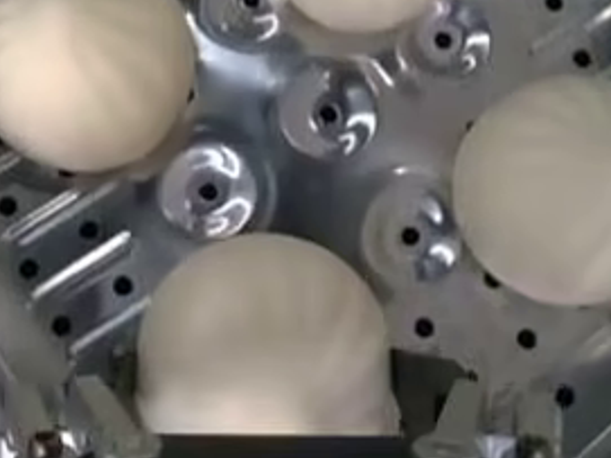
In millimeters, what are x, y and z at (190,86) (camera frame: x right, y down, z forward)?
(-41, -50, 257)

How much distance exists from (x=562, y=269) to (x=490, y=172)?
0.038 metres

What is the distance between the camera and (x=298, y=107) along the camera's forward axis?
26.8cm

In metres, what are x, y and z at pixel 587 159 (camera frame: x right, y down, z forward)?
(0.085, -0.022, 0.233)

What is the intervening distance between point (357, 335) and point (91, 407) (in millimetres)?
88

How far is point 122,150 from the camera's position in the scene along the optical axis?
0.244m

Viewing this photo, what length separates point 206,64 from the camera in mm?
266

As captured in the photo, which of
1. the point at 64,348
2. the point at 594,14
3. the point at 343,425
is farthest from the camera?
the point at 594,14

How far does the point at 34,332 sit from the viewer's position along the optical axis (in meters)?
0.247

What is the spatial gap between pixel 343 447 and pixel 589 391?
13.0 centimetres

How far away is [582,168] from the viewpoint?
233 millimetres

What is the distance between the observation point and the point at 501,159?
0.245 metres

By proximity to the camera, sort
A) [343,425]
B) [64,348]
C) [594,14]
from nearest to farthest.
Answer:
1. [343,425]
2. [64,348]
3. [594,14]

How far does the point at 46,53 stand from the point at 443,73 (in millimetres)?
141

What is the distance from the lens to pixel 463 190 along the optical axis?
0.841 feet

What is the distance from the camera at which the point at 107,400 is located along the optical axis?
17.0 cm

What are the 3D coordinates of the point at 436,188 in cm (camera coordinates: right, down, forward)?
(4.6, -1.5, 26.9)

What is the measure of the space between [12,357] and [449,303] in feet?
0.494

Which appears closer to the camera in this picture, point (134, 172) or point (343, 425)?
point (343, 425)

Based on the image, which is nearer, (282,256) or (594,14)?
(282,256)

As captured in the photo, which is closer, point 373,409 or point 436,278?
point 373,409

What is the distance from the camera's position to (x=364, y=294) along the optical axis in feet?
0.776

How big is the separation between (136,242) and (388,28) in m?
0.121
